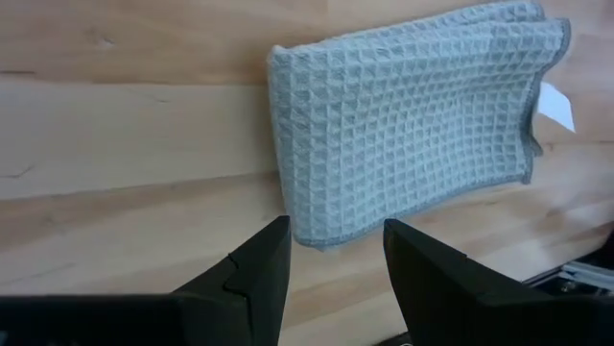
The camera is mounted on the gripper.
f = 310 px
Input: If you ran np.flipud on the photo, which side would the small white tag at (553, 104) appear on, left or right?
Output: Right
Input: Which side of the image, left or right, is nearer to the small white tag at (553, 104)?
Output: Right
Input: To group a napkin with the towel at (404, 99), which side of the photo, left or right, should it be placed on?
Output: Right
